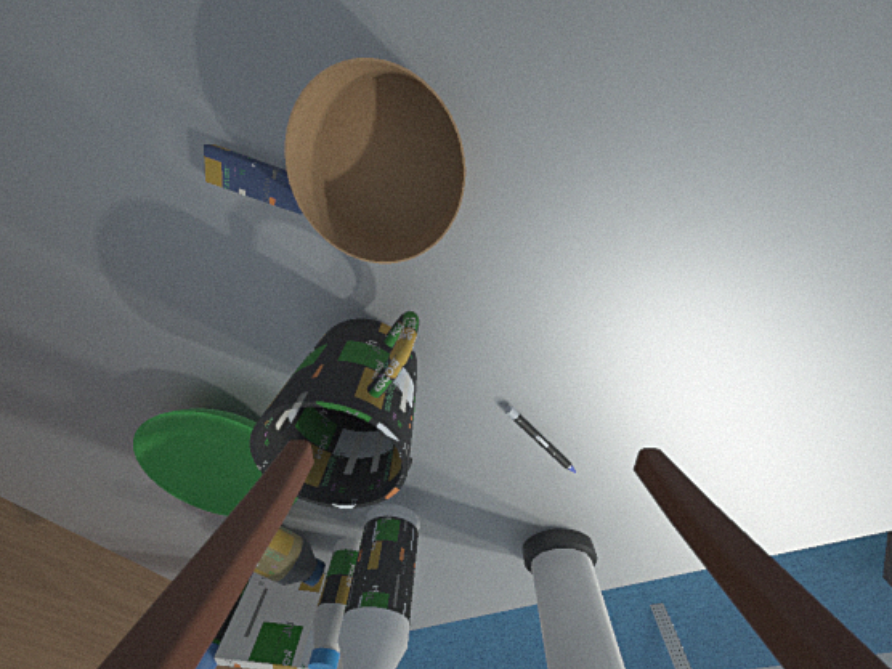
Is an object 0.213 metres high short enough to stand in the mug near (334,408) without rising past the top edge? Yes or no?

no

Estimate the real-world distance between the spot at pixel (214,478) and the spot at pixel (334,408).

0.293 metres

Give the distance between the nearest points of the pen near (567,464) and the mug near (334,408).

0.087 metres

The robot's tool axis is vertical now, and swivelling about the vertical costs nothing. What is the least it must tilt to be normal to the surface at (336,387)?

88 degrees

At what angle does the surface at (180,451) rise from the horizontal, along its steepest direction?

32 degrees

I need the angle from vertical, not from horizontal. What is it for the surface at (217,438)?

90 degrees

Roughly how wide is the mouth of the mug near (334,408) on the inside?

0.089 metres

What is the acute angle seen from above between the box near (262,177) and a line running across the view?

19 degrees

